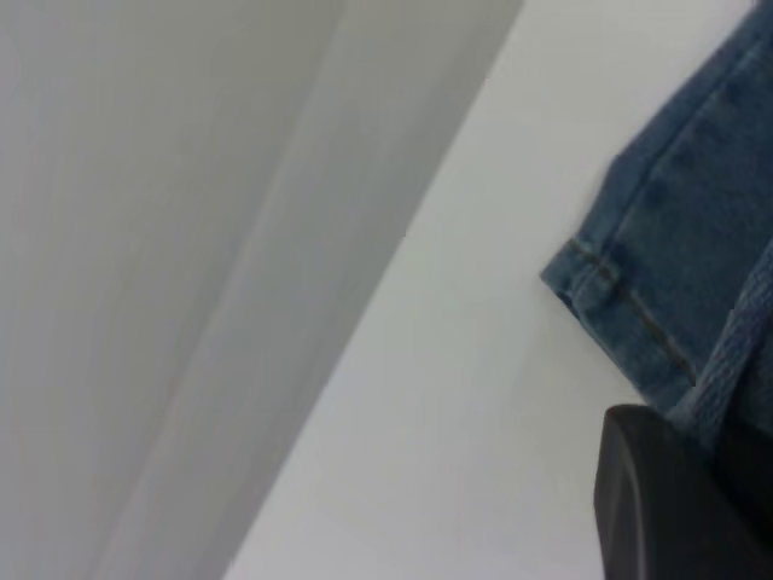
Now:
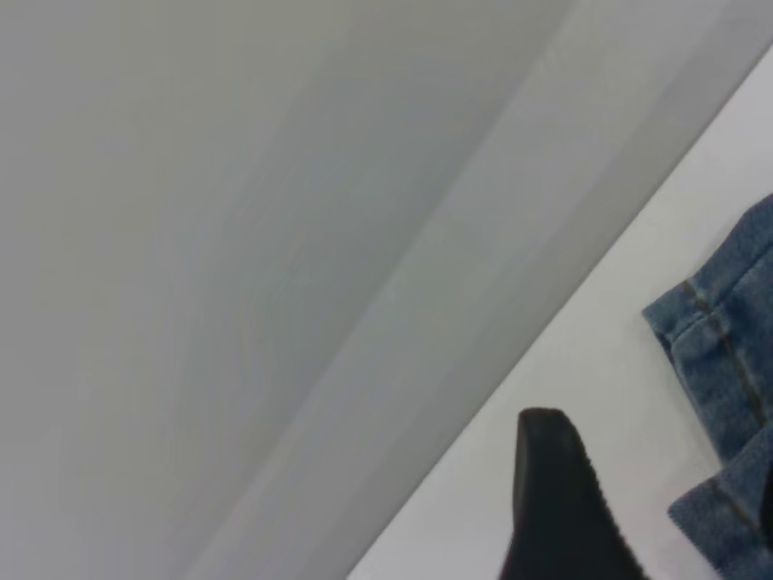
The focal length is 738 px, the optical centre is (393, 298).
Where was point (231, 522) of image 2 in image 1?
[152, 460]
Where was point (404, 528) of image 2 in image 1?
[308, 431]
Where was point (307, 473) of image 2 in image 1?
[215, 401]
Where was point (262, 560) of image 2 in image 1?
[187, 487]
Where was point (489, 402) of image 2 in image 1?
[367, 307]
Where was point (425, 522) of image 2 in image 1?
[326, 421]
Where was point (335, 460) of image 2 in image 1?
[239, 385]
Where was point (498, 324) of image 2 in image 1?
[365, 236]
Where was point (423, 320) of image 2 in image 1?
[299, 243]
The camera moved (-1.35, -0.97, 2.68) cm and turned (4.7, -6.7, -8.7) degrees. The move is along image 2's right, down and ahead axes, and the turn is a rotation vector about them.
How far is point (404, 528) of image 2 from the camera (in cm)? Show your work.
In image 1: (308, 431)
Lens distortion: small
Without the rotation = (308, 431) rotated by (-4.7, 6.7, 8.7) degrees = (370, 485)
Shift in y = 485 - 528 = -43 px
Pixels from centre = 485 - 298 = 187 px
Depth = (focal length * move down - pixels from centre * move ahead) / shift = (738 * (-0.97) - 187 * 2.68) / (-43) = (-715.86 - 501.16) / (-43) = -1217.02 / (-43) = 28.3 cm
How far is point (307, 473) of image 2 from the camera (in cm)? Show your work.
In image 1: (215, 401)
Lens distortion: small
Without the rotation = (215, 401) rotated by (-4.7, 6.7, 8.7) degrees = (284, 439)
Shift in y = 439 - 473 = -34 px
Pixels from centre = 439 - 298 = 141 px
Depth = (focal length * move down - pixels from centre * move ahead) / shift = (738 * (-0.97) - 141 * 2.68) / (-34) = (-715.86 - 377.88) / (-34) = -1093.74 / (-34) = 32.2 cm
